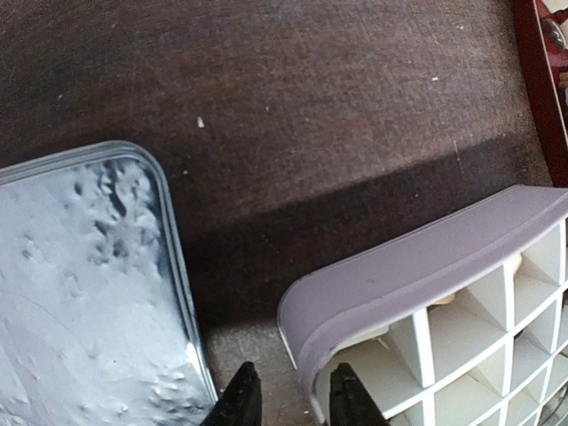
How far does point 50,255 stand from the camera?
10.5cm

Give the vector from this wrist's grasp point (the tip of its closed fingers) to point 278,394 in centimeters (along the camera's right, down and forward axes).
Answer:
(-0.8, 3.6, 4.3)

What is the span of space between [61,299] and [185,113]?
0.104 meters

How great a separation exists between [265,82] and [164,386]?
147 mm

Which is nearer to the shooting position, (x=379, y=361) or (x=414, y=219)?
(x=379, y=361)

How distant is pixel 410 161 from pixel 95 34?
16.5 centimetres

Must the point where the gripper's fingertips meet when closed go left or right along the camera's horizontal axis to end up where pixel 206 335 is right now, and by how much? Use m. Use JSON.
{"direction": "left", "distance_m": 0.040}

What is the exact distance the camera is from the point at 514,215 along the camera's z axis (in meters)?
0.109

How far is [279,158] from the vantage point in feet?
0.406

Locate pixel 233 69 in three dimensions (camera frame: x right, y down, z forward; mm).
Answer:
(-25, -65, 116)

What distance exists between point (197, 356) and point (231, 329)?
0.021 meters

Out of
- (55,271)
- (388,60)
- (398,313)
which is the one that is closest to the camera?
(398,313)

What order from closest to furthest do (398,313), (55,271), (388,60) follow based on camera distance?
(398,313), (55,271), (388,60)

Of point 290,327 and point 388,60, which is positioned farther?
point 388,60

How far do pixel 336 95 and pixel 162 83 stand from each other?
0.252 ft

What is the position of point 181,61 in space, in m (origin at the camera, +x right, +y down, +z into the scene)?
(-0.048, -0.069, 0.111)

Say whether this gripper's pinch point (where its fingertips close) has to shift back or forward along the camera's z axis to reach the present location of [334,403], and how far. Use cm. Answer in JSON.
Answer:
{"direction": "back", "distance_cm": 2.2}

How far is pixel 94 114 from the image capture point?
0.347ft

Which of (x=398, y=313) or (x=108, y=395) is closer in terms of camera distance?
(x=398, y=313)

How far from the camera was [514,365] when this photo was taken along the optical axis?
122 millimetres

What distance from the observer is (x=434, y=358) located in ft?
0.344

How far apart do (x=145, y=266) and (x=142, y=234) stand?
0.014 meters

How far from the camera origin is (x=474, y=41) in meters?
0.137

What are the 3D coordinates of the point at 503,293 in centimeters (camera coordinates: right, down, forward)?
(8.8, 3.0, 10.0)

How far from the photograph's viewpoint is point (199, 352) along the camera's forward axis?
0.122 m

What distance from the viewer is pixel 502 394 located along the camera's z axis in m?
0.107

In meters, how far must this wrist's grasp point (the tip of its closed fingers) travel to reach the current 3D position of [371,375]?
0.035
